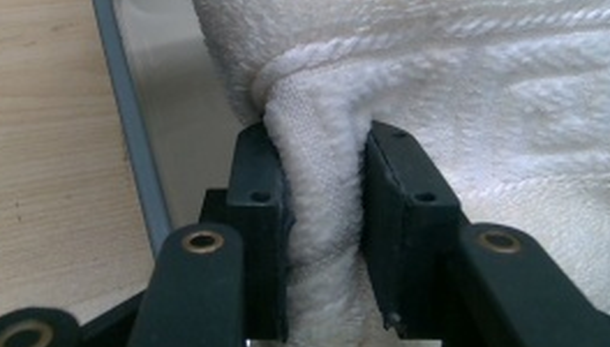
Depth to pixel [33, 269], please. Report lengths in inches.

Depth: 6.9 in.

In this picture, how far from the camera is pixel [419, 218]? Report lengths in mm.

76 mm from the camera.

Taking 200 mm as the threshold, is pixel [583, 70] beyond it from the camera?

No

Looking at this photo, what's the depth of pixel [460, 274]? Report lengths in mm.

About 72 mm.

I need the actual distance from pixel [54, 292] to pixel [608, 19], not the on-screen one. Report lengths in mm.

186 mm

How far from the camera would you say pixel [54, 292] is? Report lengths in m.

About 0.174 m from the camera.

